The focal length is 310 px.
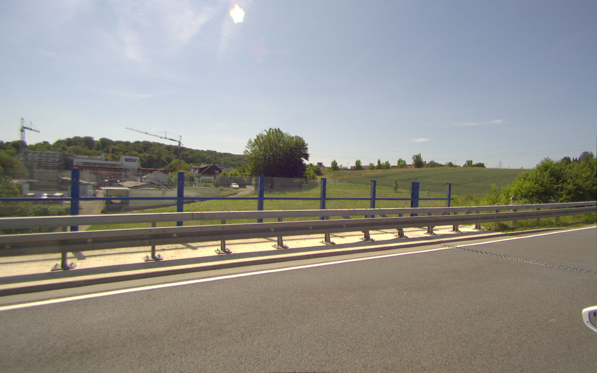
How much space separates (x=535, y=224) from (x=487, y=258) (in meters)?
7.88

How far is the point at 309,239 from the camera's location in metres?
7.70

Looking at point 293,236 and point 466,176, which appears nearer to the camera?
point 293,236

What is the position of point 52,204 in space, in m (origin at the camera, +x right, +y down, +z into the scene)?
(-43.19, 2.60, 53.22)

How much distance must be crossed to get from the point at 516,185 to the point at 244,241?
155ft

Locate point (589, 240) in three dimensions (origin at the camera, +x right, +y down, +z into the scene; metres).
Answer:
(8.50, 1.47, 9.01)

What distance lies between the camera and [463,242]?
8.34m

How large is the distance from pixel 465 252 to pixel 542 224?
7.54 metres

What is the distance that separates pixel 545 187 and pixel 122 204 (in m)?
76.4

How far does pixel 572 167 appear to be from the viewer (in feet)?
138

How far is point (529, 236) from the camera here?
9.80 meters

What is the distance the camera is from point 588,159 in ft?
165

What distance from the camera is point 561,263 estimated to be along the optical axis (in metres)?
6.25

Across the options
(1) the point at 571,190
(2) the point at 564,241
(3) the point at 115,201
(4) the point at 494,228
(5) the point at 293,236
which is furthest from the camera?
(3) the point at 115,201

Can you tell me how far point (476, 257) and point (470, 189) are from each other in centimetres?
5996

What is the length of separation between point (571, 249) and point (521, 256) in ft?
6.95

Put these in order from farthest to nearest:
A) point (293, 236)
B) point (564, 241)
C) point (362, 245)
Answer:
point (564, 241) > point (293, 236) > point (362, 245)

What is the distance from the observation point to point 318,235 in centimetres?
816

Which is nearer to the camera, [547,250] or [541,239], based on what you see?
[547,250]

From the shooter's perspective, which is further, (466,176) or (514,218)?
(466,176)

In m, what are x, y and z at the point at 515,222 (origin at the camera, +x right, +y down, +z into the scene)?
(8.41, 1.26, 12.02)

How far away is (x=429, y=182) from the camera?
69.9m

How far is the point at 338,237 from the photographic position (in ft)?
26.5
